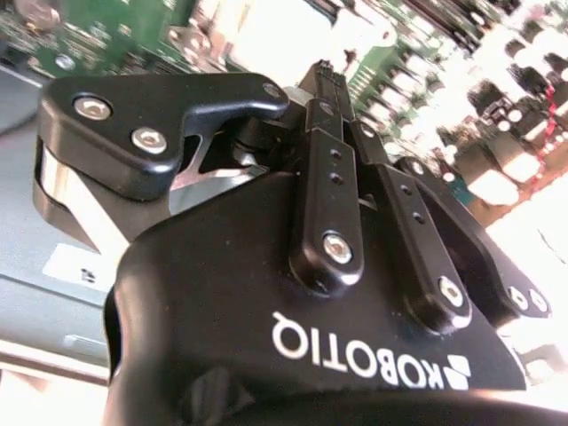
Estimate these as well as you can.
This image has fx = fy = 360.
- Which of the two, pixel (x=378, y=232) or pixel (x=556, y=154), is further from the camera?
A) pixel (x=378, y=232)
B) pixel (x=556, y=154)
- B) pixel (x=556, y=154)
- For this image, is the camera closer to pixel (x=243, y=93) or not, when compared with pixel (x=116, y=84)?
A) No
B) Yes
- A) No
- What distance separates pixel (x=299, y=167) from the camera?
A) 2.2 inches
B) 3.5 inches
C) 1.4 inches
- B) 3.5 inches
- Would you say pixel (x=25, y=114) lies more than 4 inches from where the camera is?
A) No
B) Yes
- B) Yes
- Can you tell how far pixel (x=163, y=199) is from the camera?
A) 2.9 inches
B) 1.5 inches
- A) 2.9 inches
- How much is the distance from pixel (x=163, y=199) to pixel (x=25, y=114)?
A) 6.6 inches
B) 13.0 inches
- A) 6.6 inches
